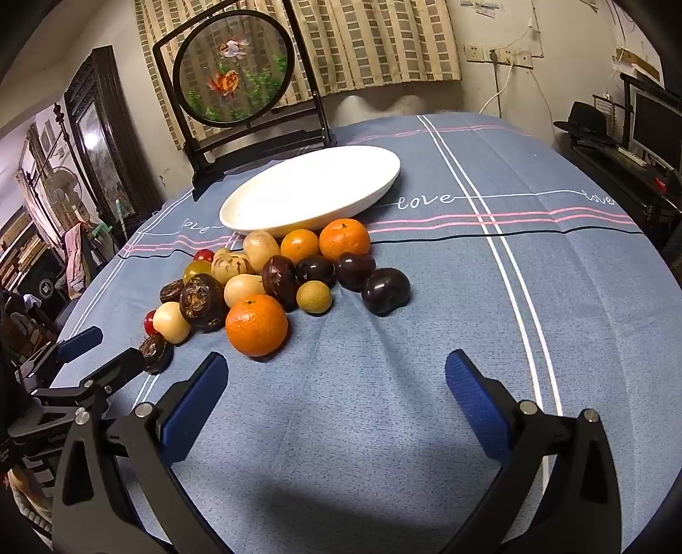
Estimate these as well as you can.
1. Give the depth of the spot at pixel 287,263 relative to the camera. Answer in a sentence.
I'd say 0.205 meters.
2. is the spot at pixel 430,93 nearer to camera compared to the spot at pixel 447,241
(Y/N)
N.
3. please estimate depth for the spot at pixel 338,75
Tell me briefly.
About 0.869 meters.
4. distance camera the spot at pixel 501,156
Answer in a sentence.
It's roughly 0.309 meters from the lens.
